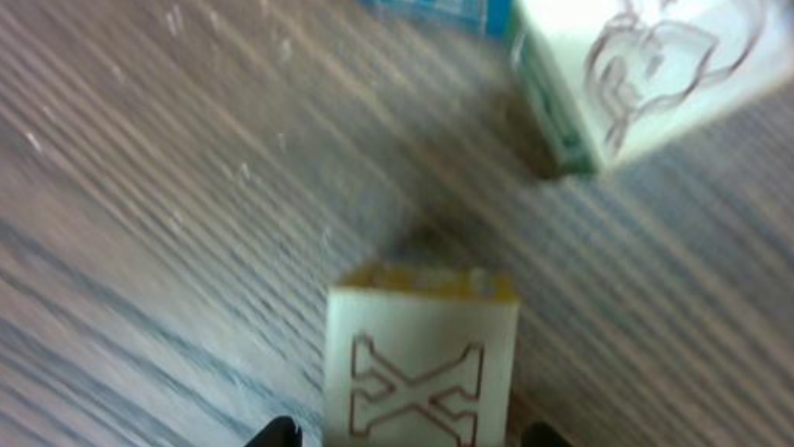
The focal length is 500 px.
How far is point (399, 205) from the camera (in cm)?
10.6
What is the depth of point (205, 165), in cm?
10.8
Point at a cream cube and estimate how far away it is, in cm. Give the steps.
Position in the image: (422, 323)
Endpoints: (326, 361), (511, 379)
Apparent span = √((511 − 326)² + (379 − 361)²) = 186 px
Actual span ≈ 3.0 cm
Depth = focal length × actual span / apparent span = 500 × 3.0 / 186 = 8.1 cm
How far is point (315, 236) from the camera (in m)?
0.108
